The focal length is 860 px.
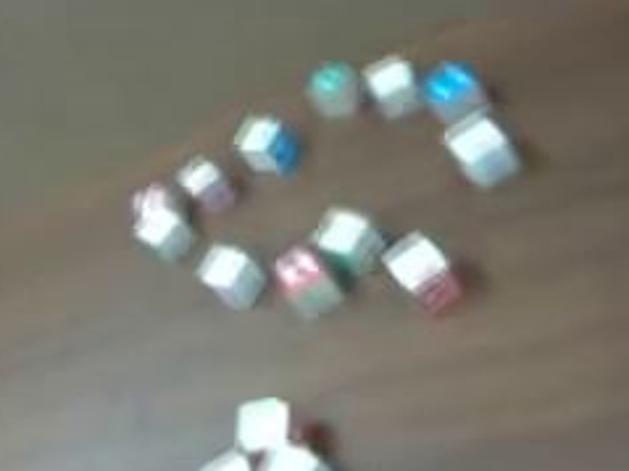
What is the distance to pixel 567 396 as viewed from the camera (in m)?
0.471

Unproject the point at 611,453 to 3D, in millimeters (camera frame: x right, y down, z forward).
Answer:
(146, 109, 441)

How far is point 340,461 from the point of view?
51.2 cm

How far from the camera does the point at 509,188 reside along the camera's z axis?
581 mm

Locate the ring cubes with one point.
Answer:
[351,240]

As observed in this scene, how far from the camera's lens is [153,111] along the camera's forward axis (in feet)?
2.683

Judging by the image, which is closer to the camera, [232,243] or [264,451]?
[264,451]

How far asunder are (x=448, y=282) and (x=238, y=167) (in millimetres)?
273

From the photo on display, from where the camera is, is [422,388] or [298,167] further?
[298,167]

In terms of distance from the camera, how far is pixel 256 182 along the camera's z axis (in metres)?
0.722

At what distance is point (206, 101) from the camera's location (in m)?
0.804

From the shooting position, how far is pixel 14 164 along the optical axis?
34.54 inches

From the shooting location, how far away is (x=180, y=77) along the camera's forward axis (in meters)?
0.784

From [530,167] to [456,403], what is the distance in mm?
175

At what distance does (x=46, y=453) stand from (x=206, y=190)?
0.249 meters

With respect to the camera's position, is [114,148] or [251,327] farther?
[114,148]

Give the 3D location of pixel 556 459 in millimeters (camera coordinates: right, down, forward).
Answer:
(123, 115, 452)

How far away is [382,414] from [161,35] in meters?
0.410
